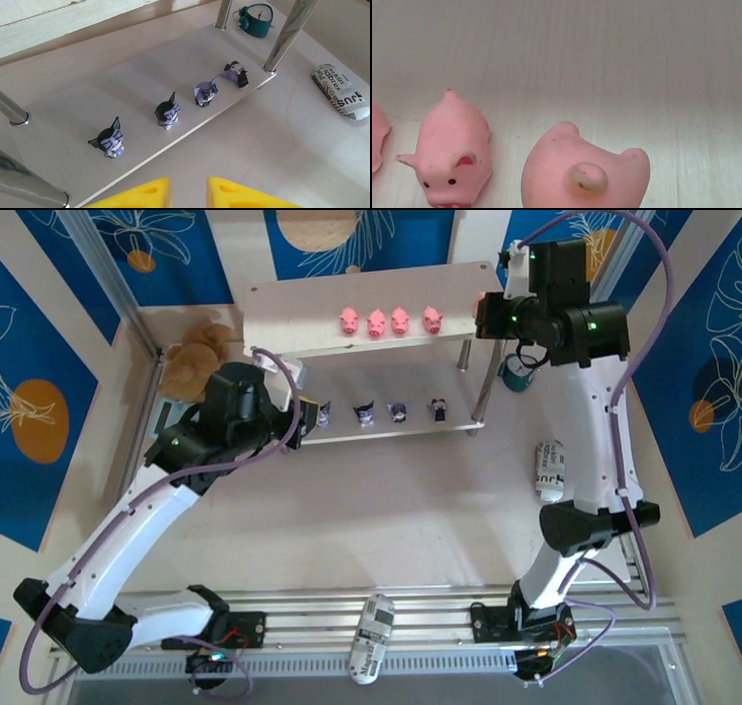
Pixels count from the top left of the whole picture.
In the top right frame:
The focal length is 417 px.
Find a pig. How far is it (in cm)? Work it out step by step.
Position in the image: (452, 152)
Edge pixels: (425, 196), (482, 114)
Size in the image = √((482 - 425)² + (196 - 114)²) = 100 px
Actual size ≈ 4.2 cm
Depth = focal length · actual size / size in the image = 417 · 4.2 / 100 = 17.5 cm
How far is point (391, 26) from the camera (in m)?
0.246
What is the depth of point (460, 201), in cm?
16.8
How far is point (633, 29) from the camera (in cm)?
20.1
